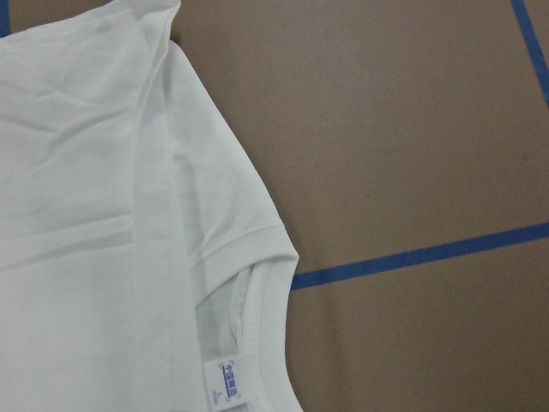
What's the range from the camera to pixel x=360, y=178?
=> 27.9 cm
does pixel x=107, y=38 sit further than 50 cm away from the lens
Return a boolean.
=> False
For this image, determine the depth of pixel x=206, y=198.
=> 27.5 cm
Estimate how far from the lens pixel x=455, y=133 is.
=> 28.6 cm
What's the camera's distance to pixel x=135, y=248?
=> 26.8 cm
How far away from the viewer does pixel x=59, y=331 sit?
=> 25.6 cm
